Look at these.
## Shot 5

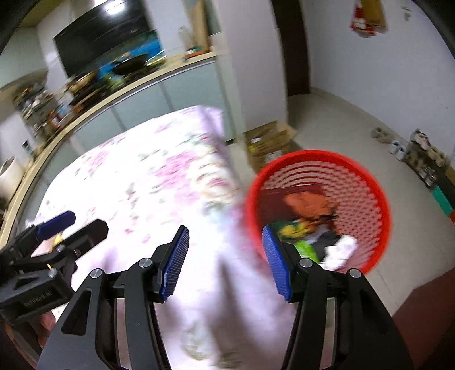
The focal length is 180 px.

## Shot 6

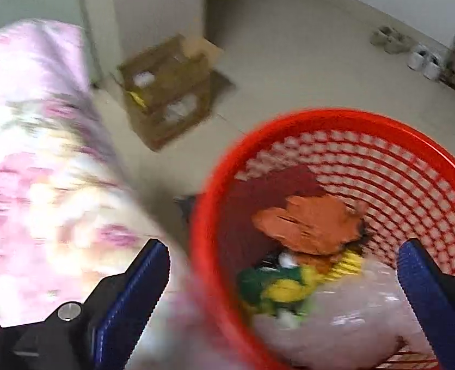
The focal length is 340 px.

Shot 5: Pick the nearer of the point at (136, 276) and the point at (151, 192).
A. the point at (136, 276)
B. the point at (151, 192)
A.
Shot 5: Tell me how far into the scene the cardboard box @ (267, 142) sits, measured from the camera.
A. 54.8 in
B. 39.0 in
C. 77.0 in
B.
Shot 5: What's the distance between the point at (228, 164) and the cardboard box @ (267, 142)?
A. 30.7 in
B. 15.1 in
A.
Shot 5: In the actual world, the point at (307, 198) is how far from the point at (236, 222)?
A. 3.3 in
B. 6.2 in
B.
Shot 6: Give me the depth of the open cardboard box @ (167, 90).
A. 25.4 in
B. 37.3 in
B.
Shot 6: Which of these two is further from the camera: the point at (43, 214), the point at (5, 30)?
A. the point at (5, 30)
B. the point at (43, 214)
A.
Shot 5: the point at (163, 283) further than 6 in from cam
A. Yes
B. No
B.
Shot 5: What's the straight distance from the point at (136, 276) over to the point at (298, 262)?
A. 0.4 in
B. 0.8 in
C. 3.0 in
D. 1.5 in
C.
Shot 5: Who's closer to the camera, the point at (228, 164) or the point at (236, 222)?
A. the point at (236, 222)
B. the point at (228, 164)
A.
